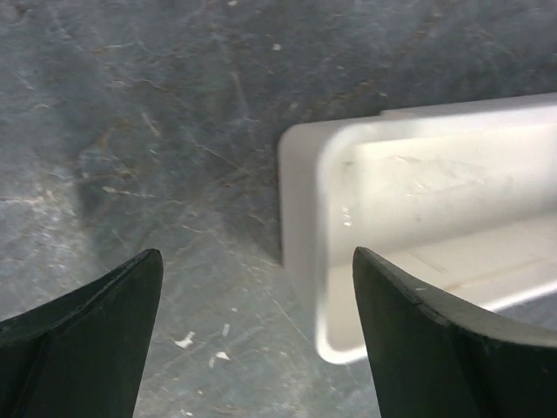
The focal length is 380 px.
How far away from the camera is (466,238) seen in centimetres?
24.4

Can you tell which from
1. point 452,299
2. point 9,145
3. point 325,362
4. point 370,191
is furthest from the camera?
point 325,362

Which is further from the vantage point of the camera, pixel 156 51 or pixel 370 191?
pixel 370 191

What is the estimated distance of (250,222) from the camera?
19.3 centimetres

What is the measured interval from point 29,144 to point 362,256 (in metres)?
0.137

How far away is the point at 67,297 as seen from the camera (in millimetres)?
94

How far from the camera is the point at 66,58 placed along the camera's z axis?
0.140 m

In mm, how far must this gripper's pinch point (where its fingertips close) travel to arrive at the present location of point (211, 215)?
45

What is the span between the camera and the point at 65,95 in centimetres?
14.4

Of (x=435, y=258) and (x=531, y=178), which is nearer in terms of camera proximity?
(x=435, y=258)

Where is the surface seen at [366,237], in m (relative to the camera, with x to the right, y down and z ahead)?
(0.050, 0.016, 0.219)

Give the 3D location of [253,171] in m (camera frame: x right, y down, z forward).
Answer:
(-0.012, -0.018, 0.184)

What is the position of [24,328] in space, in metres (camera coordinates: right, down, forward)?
(-0.051, 0.024, 0.072)

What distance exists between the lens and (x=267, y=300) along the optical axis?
212mm

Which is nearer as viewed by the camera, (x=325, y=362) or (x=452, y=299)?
(x=452, y=299)

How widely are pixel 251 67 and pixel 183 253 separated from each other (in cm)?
9.4

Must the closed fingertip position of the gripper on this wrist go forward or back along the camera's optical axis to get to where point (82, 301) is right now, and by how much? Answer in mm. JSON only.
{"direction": "back", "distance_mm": 59}

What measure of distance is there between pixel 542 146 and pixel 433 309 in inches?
8.71

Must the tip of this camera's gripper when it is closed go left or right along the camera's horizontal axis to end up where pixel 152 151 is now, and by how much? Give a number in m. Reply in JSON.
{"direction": "left", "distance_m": 0.047}

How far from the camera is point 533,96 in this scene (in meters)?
0.235

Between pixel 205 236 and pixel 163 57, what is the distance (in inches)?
3.31

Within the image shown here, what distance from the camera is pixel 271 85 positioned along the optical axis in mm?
174

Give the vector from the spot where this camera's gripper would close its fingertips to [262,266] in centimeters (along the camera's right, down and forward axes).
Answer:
(0.0, 1.2, 5.5)

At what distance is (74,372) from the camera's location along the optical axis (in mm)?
76

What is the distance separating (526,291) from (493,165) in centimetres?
8.3

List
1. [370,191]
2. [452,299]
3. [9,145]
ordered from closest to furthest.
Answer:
[452,299] < [9,145] < [370,191]

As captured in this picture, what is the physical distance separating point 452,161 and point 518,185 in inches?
2.46
